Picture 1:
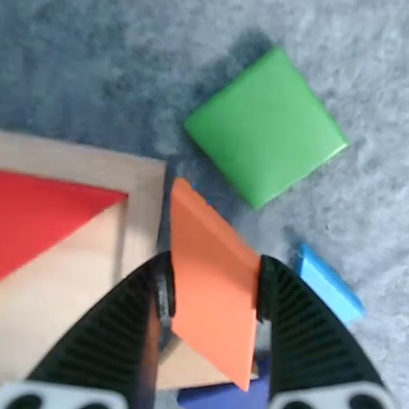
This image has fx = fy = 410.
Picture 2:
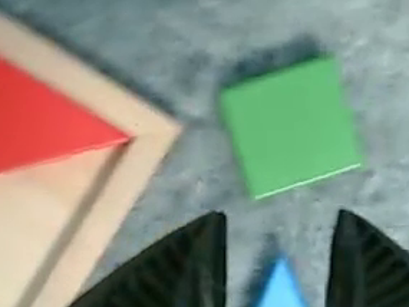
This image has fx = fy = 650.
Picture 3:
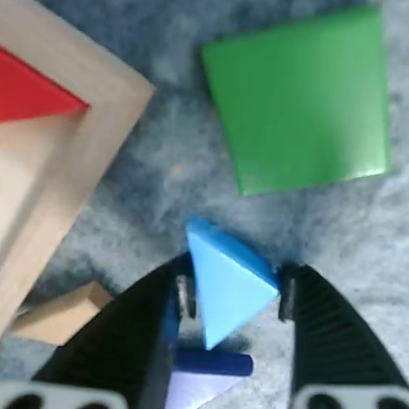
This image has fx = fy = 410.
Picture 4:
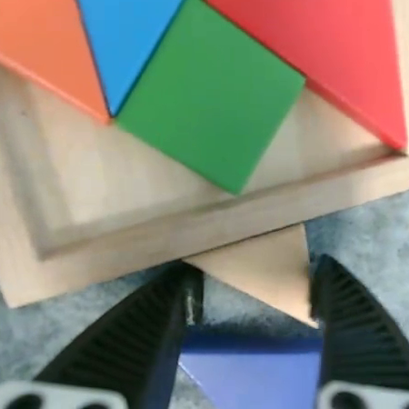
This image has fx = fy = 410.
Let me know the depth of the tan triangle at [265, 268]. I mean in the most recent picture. 11.5 cm
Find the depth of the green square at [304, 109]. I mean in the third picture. 8.7 cm
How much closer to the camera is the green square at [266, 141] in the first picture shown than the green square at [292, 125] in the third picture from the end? 7.2 cm
